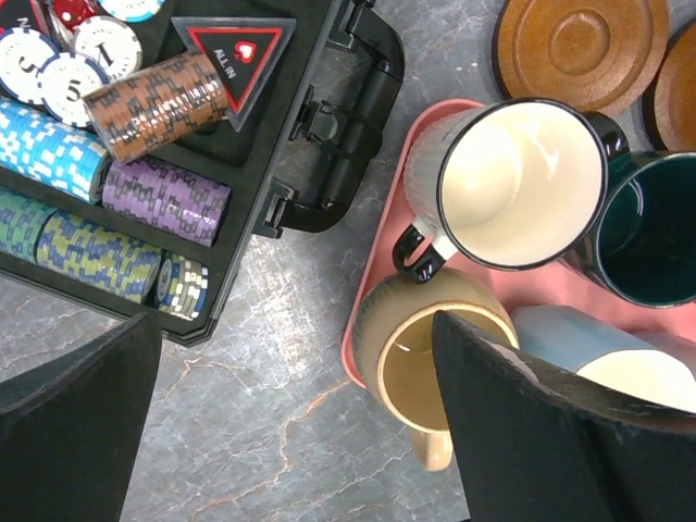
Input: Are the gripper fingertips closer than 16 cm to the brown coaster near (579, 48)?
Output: no
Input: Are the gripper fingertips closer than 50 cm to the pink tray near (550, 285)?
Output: yes
